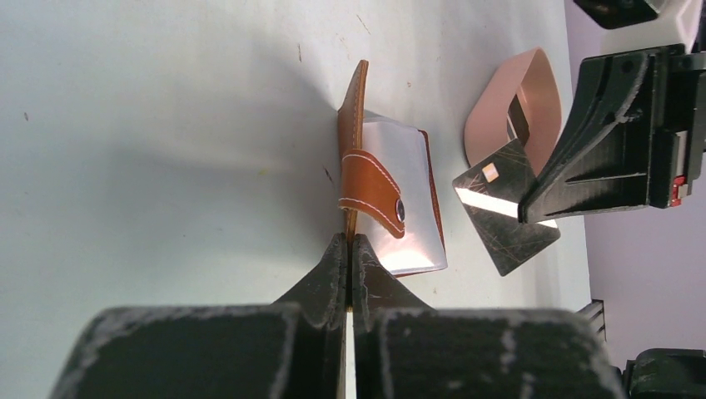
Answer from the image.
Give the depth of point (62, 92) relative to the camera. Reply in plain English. Estimated at 12.3 centimetres.
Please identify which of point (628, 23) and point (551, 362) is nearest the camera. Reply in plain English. Point (551, 362) sits closer.
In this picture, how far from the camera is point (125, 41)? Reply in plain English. 13.9 centimetres.
